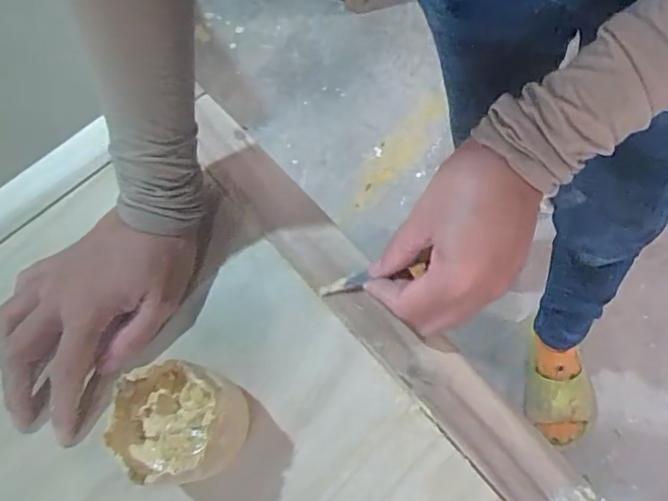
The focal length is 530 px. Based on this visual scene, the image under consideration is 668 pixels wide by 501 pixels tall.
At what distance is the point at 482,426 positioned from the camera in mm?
301

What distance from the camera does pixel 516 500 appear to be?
11.18 inches

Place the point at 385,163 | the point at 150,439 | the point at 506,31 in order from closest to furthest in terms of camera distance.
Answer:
1. the point at 150,439
2. the point at 506,31
3. the point at 385,163

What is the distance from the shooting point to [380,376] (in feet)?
1.053

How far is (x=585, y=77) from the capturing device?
245mm

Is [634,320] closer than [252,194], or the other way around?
[252,194]

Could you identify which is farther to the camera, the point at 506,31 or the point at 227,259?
the point at 506,31

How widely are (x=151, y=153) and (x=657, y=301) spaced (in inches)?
41.13

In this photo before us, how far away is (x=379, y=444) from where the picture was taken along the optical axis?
305 millimetres

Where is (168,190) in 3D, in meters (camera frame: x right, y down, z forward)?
(-0.098, -0.035, 0.323)

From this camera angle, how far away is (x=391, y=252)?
31.9 centimetres

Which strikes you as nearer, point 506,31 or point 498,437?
point 498,437

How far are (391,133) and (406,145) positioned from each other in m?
0.051

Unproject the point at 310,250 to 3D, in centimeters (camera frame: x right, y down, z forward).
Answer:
(-1.6, 0.0, 35.7)

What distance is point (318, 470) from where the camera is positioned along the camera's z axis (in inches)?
11.99

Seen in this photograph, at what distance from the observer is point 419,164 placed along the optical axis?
1216mm

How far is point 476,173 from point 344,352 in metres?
0.137

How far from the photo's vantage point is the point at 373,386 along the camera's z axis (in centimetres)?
31.9

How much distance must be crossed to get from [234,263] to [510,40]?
0.424 metres

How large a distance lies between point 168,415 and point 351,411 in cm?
10.2

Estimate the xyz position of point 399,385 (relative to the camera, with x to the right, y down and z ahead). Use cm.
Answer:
(4.0, 8.2, 31.6)

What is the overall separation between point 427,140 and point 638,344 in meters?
0.629

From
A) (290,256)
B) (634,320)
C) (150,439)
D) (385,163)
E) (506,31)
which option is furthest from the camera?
(385,163)
